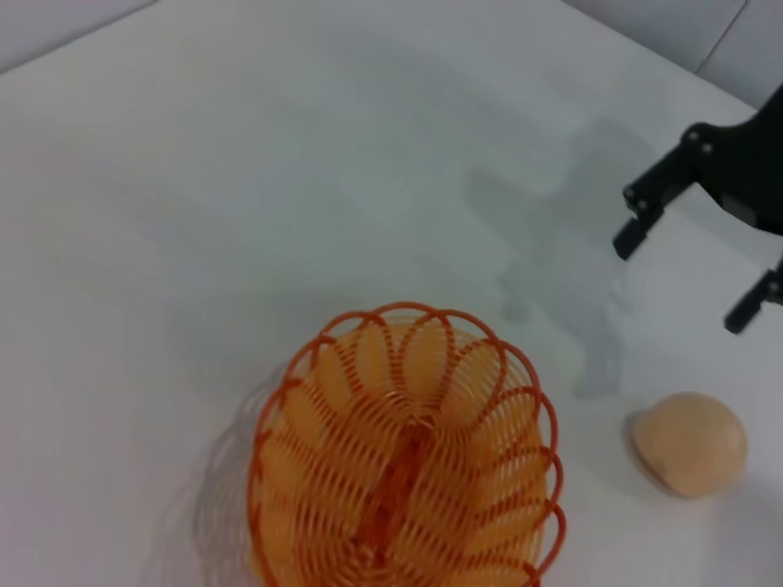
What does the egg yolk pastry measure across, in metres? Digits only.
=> 0.058
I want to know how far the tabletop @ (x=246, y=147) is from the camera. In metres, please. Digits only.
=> 0.486
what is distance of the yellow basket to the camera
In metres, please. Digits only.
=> 0.347
